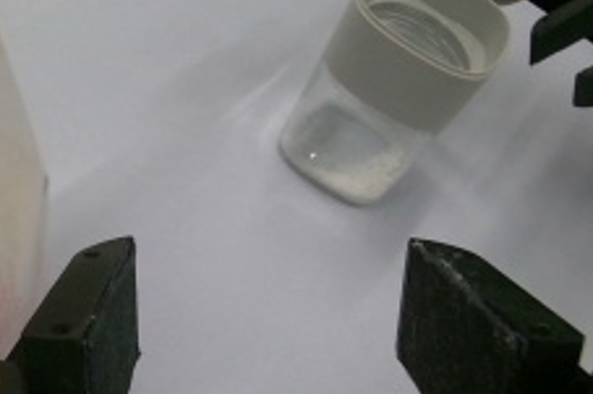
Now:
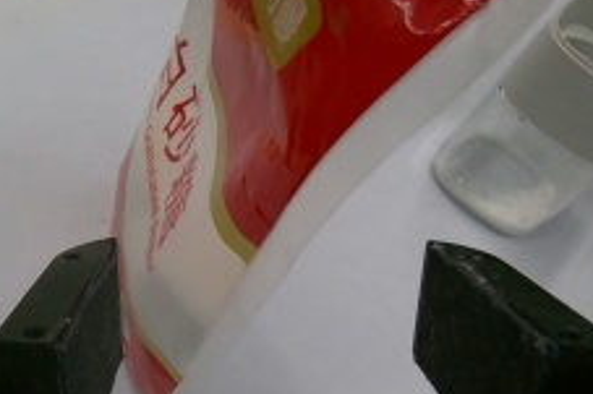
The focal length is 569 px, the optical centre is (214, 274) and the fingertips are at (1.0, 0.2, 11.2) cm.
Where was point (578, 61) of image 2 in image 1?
[391, 36]
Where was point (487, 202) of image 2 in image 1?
[333, 174]
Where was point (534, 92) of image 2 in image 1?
[355, 70]
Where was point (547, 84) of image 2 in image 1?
[365, 61]
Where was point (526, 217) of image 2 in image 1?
[371, 186]
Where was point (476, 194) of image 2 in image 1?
[323, 167]
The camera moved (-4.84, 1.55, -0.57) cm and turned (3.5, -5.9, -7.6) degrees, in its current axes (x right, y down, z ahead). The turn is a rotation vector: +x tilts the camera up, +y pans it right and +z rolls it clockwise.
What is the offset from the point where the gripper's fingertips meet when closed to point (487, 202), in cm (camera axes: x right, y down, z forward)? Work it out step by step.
Same point in image 1: (333, 174)
Lens distortion: small
Without the rotation = (333, 174) rotated by (-3.5, 5.9, 7.6) degrees = (405, 228)
Disparity in x = 405 - 487 = -82 px
Pixels from centre = 405 - 214 = 191 px
Depth = (focal length * move right - pixels from centre * move ahead) / disparity = (569 * (-4.84) - 191 * (-0.57)) / (-82) = (-2753.96 - (-108.87)) / (-82) = -2645.09 / (-82) = 32.3 cm
Right of the camera = (x - centre x) * depth / focal length = (487 - 214) * 32.3 / 569 = 15.5 cm
Down from the camera = (y - centre y) * depth / focal length = (202 - 274) * 32.3 / 569 = -4.1 cm
Offset = (right, down, depth) - fingertips = (15.5, -4.1, 32.3) - (1.0, 0.2, 11.2) = (14.5, -4.3, 21.1) cm
If I closed now, would that point be between the fingertips? no
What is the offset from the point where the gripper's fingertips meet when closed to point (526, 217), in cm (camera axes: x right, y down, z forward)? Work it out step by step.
Same point in image 1: (371, 186)
Lens distortion: small
Without the rotation = (371, 186) rotated by (-3.5, 5.9, 7.6) degrees = (443, 245)
Disparity in x = 443 - 526 = -83 px
Pixels from centre = 443 - 214 = 229 px
Depth = (focal length * move right - pixels from centre * move ahead) / disparity = (569 * (-4.84) - 229 * (-0.57)) / (-83) = (-2753.96 - (-130.53)) / (-83) = -2623.43 / (-83) = 31.6 cm
Right of the camera ~ 17.5 cm
Down from the camera ~ -3.2 cm
Offset = (right, down, depth) - fingertips = (17.5, -3.2, 31.6) - (1.0, 0.2, 11.2) = (16.5, -3.4, 20.4) cm
If I closed now, would that point be between the fingertips? no
